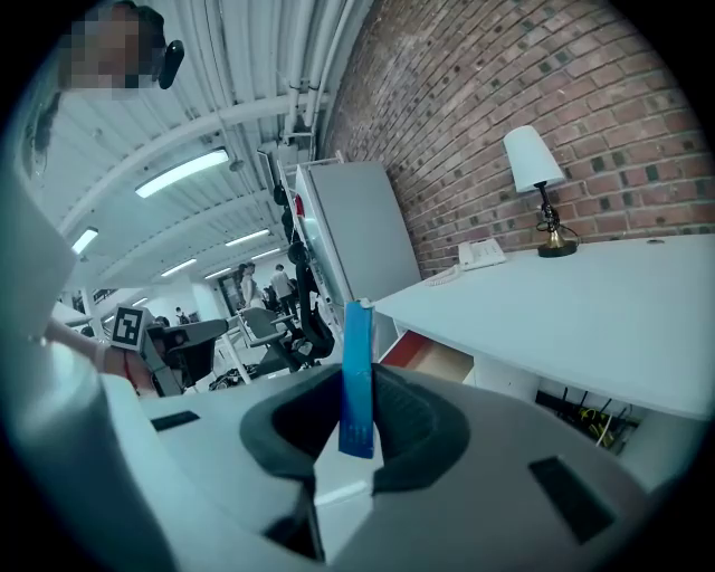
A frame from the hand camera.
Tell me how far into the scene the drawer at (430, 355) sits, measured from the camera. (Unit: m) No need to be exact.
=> About 0.5 m from the camera.
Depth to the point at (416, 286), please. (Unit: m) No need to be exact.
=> 0.6 m.
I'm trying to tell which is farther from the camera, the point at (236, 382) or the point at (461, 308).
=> I think the point at (236, 382).
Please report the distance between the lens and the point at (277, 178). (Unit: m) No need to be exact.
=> Approximately 2.3 m.
